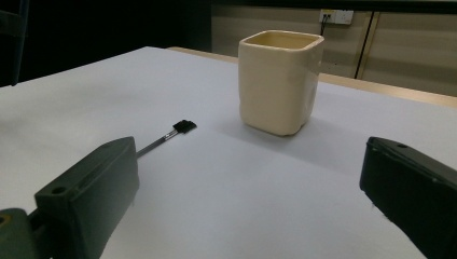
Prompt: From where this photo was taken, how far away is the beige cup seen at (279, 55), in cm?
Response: 23.9 centimeters or so.

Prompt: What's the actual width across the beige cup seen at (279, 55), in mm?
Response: The beige cup seen at (279, 55): about 96 millimeters.

